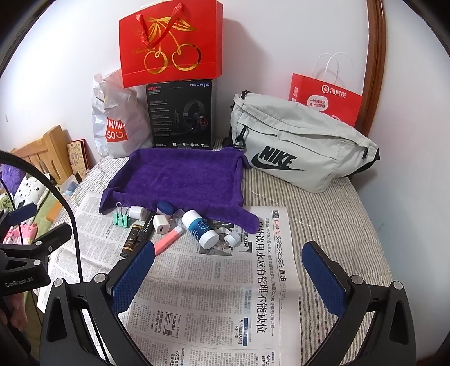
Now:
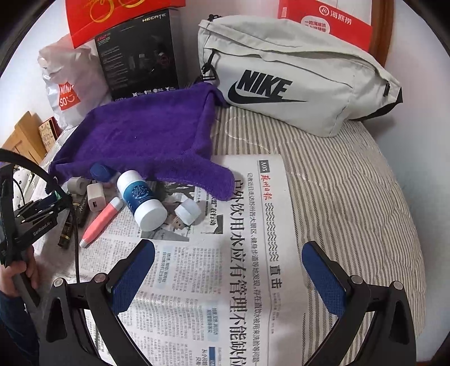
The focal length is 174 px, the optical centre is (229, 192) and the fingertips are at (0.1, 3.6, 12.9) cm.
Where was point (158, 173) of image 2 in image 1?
[209, 214]
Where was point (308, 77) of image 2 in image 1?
[307, 154]
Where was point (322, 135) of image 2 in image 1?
[314, 191]
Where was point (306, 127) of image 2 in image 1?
[303, 186]
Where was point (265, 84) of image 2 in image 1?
[279, 157]
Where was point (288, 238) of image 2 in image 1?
[289, 255]
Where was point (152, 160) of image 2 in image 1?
[207, 205]
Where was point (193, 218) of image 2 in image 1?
[235, 243]
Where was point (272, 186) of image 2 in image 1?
[280, 226]
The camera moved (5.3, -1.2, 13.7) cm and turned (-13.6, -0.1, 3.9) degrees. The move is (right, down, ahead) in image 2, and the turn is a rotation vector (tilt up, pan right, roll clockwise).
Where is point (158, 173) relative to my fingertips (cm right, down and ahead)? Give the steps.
Match in image 1: (209, 214)
Lens distortion: too large to triangulate
Depth ~ 20.7 cm
Right of the camera ~ -9.0 cm
Down from the camera ~ -2.4 cm
Offset = (right, down, depth) - fingertips = (-9.0, -2.4, 20.7) - (0.1, 3.6, 12.9) = (-9.1, -6.0, 7.8) cm
Between the fingers? no
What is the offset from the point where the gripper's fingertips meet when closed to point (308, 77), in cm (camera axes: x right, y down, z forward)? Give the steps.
Match in image 1: (307, 154)
Lens distortion: too large to triangulate
Depth ~ 20.1 cm
Right of the camera ~ 12.1 cm
Down from the camera ~ -17.5 cm
Offset = (right, down, depth) - fingertips = (12.1, -17.5, 20.1) - (0.1, 3.6, 12.9) = (12.0, -21.1, 7.2) cm
Between the fingers? no
